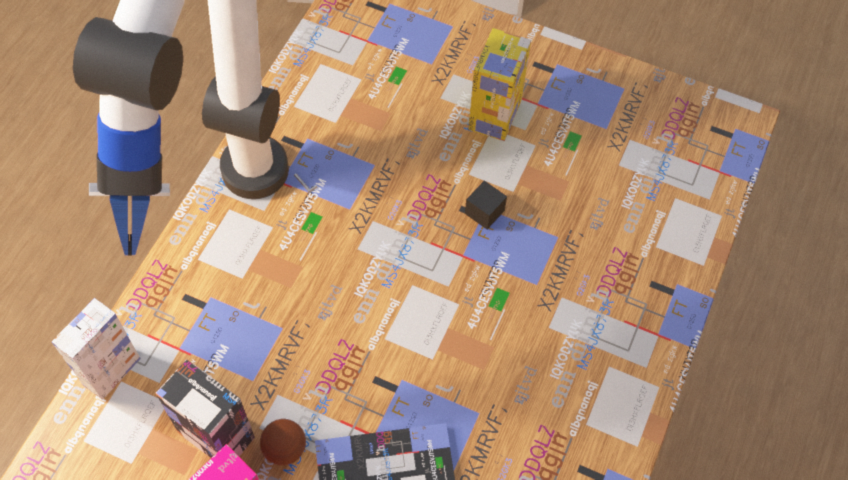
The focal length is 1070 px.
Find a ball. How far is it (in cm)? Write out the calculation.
Position in the image: (282, 442)
Edges: (260, 442), (305, 442)
Size in the image = 305 - 260 = 45 px
Real size: about 6.4 cm
Depth = focal length * real size / size in the image = 1070 * 6.4 / 45 = 152.2 cm
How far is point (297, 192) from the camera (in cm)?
179.3
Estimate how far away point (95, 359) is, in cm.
152.3
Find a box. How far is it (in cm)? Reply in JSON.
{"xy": [205, 411], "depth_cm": 143.2}
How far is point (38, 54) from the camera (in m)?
2.915
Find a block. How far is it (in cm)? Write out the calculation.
Position in the image: (485, 204)
Edges: (474, 220), (496, 189)
Size in the image = sqrt((496 - 474)^2 + (220 - 189)^2) = 38 px
Real size: about 6.4 cm
Depth = focal length * real size / size in the image = 1070 * 6.4 / 38 = 180.2 cm
